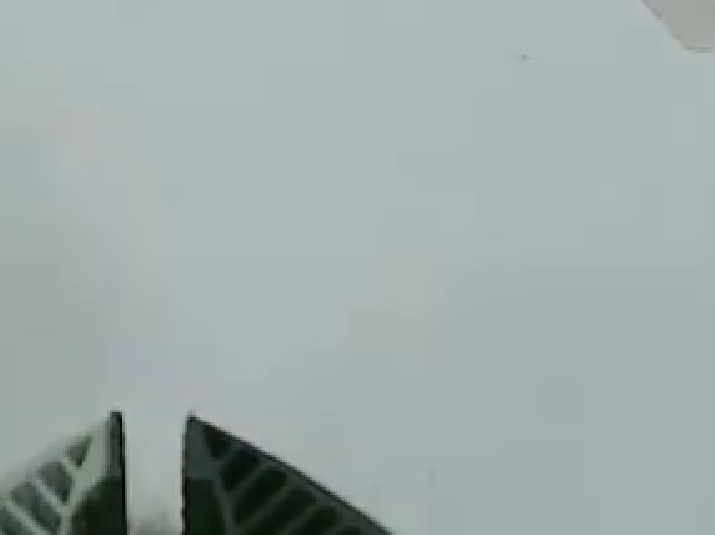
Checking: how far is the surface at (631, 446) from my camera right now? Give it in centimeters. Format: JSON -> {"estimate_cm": 51.0}
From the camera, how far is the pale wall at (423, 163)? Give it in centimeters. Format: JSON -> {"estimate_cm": 40.2}
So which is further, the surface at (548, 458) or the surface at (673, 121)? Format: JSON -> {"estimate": "surface at (548, 458)"}
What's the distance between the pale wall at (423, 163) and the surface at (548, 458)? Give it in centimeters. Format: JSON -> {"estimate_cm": 17.2}
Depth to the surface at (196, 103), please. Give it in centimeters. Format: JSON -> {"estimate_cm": 37.1}
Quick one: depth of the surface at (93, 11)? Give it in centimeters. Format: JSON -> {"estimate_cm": 34.5}
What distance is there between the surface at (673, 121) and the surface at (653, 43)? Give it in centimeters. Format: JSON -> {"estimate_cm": 3.2}
